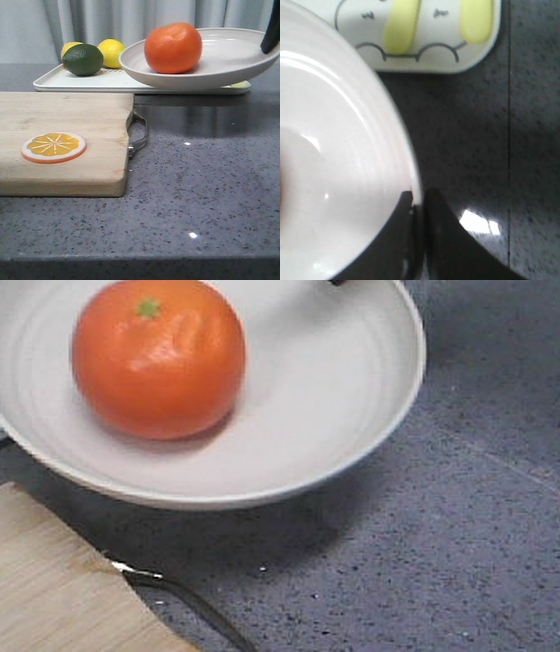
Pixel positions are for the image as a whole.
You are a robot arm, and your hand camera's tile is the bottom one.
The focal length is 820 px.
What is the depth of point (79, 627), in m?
0.331
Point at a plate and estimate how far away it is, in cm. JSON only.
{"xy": [321, 393], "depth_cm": 38.5}
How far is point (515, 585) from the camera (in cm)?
38.6
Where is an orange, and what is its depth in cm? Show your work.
Pixel: (160, 353)
Edges: (73, 355), (245, 355)
Size in the image = 245 − 73 = 172 px
True size ≈ 7.2 cm
Distance = focal length × true size / size in the image = 820 × 7.2 / 172 = 34.3 cm
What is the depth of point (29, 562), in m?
0.355
